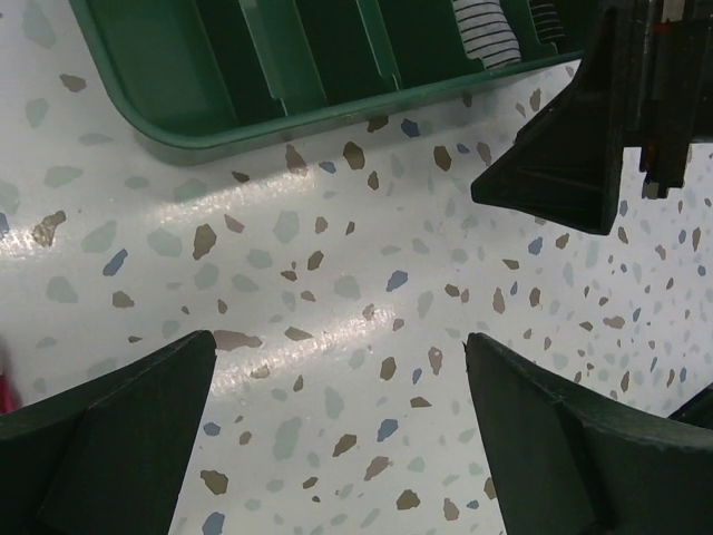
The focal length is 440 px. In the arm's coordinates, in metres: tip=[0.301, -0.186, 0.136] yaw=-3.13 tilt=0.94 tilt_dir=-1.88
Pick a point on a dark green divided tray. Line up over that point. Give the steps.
Dark green divided tray: at (214, 78)
Spot straight below the gripper: (264, 317)
Gap right in the image ~ -0.032 m
Gap up in the image ~ 0.136 m
Image right, in the arm's axes = (cos(yaw), sin(yaw)) = (cos(-3.13), sin(-3.13)) = (-1.000, -0.012)
Image up, in the arm's axes = (-sin(yaw), cos(yaw)) = (0.012, -1.000)
Move = gap right * image right + gap up * image up = -0.032 * (-1.000, -0.012) + 0.136 * (0.012, -1.000) = (0.034, -0.136) m
Goal = tip + move = (0.301, -0.186) + (0.034, -0.136) = (0.335, -0.322) m
Length of the move = sqrt(0.034**2 + (-0.136)**2) = 0.140 m
Lined up already (within 0.02 m)? 0.140 >= 0.02, so no
